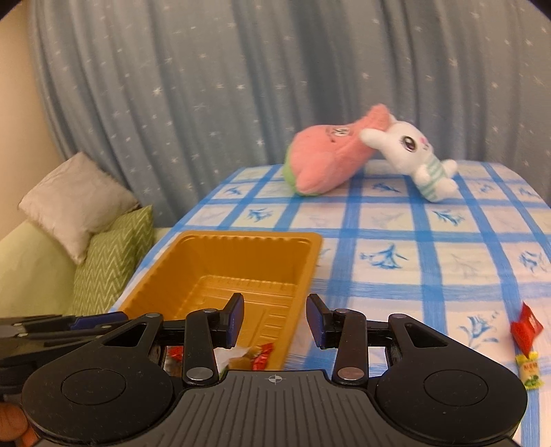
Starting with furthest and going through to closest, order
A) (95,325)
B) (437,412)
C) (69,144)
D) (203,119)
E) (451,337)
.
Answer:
(69,144)
(203,119)
(451,337)
(95,325)
(437,412)

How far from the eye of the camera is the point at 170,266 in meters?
0.341

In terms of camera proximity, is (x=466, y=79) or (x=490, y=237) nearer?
(x=490, y=237)

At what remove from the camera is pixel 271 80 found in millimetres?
616

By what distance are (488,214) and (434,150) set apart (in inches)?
12.24

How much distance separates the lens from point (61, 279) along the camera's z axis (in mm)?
838

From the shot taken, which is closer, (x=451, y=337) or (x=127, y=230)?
(x=451, y=337)

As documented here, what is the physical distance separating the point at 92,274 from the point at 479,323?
1.040 m

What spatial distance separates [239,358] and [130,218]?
874mm

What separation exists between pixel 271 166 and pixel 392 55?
459 millimetres

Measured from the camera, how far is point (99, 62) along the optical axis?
2.233 ft

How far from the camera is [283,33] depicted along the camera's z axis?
1.704ft

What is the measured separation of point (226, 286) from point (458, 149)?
25.46 inches

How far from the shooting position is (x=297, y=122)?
0.687 m

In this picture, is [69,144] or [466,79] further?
[69,144]

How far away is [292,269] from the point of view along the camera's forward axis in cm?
32.7

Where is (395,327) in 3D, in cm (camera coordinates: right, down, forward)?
(4.2, 3.1, 7.8)

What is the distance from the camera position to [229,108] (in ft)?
2.292

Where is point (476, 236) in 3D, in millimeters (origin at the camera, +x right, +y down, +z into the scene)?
(315, -3, 311)

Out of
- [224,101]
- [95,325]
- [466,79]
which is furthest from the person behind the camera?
[224,101]

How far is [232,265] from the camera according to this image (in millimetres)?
361

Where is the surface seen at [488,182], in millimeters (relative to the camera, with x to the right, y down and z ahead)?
(481, -125, 420)

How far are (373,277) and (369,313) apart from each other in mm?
56
